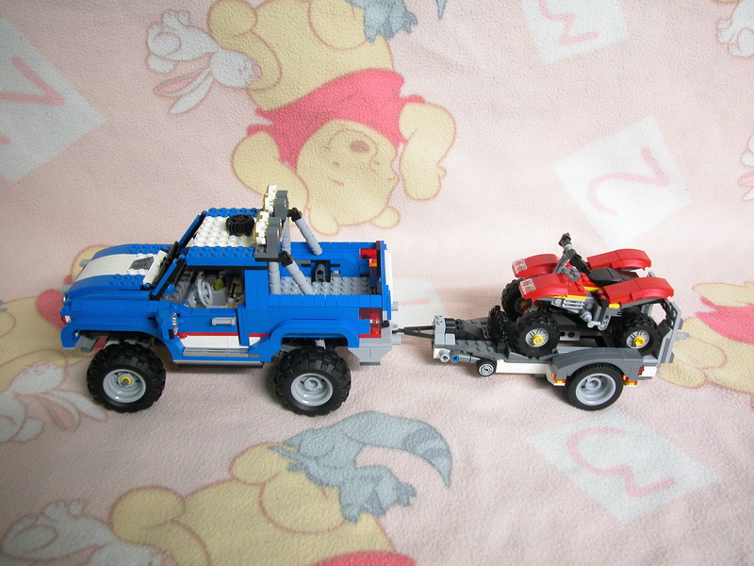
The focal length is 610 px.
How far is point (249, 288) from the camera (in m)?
0.408
